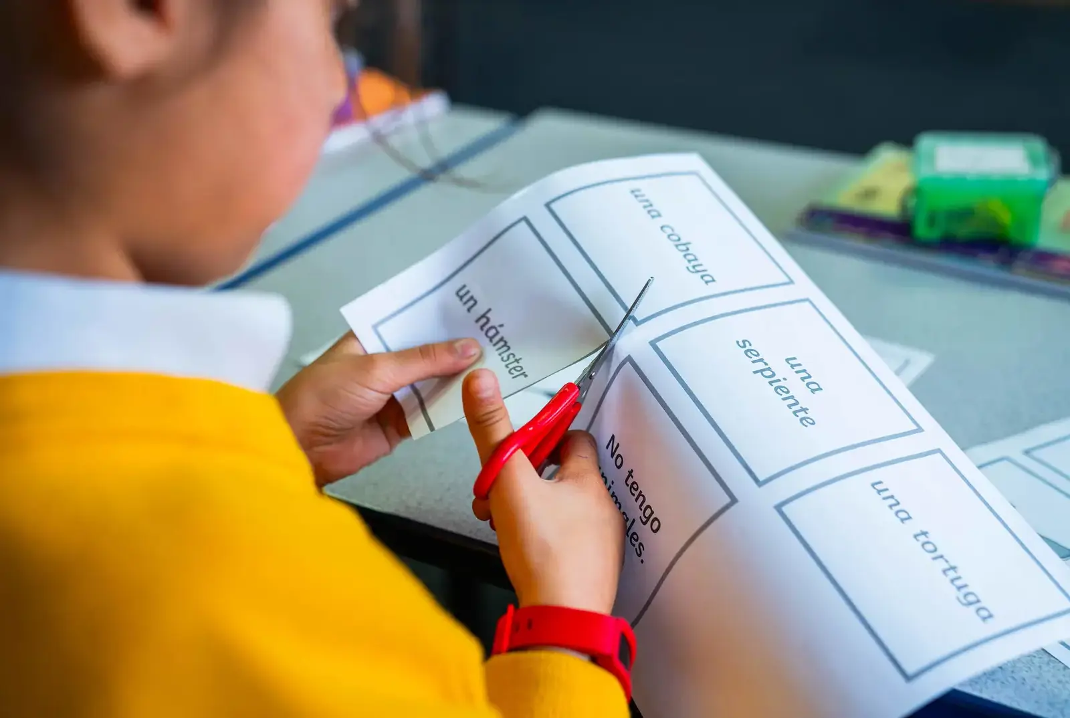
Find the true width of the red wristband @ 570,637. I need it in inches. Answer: Around 0.7 inches.
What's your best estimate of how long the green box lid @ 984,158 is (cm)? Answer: Around 8.9 centimetres.
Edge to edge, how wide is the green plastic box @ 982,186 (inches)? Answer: Around 3.5 inches.
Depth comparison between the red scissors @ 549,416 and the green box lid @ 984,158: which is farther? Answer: The green box lid.
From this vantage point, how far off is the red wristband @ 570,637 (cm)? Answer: Around 63.9 centimetres.
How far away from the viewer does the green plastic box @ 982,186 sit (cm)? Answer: Around 93.0 centimetres.
